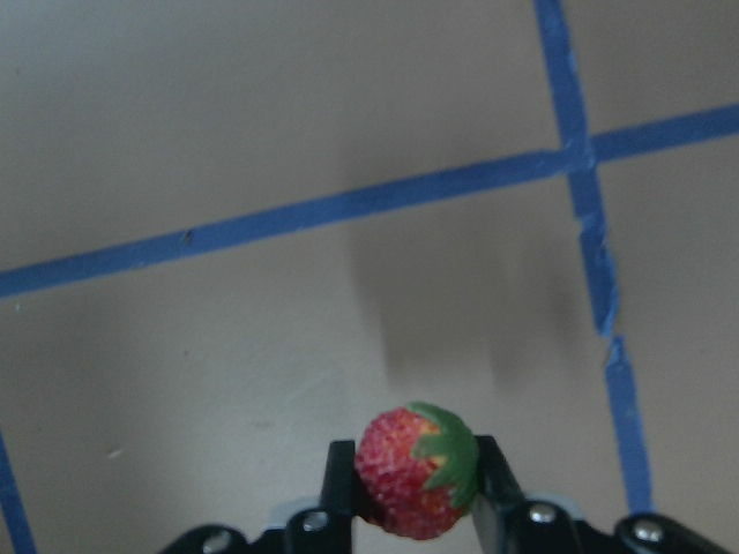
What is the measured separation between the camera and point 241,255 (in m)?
0.190

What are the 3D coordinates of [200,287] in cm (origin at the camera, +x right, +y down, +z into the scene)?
(-6.1, 0.3, 19.3)

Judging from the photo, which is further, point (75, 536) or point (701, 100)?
point (75, 536)

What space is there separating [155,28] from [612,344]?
7.50 inches

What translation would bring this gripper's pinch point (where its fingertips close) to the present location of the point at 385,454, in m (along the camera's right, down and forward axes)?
(-0.009, -0.012, -0.021)

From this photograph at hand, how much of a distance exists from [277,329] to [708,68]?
0.166m

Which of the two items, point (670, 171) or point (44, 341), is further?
point (44, 341)

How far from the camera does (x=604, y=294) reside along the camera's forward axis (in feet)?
0.593

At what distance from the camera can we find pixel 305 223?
0.187 m

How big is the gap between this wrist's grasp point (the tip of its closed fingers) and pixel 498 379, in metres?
0.047

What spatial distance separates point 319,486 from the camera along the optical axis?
197 mm

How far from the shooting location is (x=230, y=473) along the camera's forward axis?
200 mm

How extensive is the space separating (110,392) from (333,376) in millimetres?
85

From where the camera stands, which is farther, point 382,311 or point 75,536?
point 75,536

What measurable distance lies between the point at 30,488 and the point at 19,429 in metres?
0.024

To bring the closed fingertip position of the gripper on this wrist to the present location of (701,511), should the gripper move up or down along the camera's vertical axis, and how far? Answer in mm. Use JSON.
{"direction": "down", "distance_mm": 24}

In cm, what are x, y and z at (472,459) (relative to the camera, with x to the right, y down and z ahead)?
(2.7, 4.8, 14.2)

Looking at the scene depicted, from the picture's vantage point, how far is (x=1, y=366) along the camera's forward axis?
204mm

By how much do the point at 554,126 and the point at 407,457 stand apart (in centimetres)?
11.5

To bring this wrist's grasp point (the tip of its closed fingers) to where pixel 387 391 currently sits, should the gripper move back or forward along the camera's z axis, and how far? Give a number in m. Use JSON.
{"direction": "forward", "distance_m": 0.030}

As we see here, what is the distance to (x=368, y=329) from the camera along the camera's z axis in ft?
0.620

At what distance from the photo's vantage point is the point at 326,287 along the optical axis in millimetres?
189

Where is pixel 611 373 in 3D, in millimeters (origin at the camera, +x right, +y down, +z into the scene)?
(82, 32, 183)

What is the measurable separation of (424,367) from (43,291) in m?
0.144

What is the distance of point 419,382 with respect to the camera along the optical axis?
0.621ft
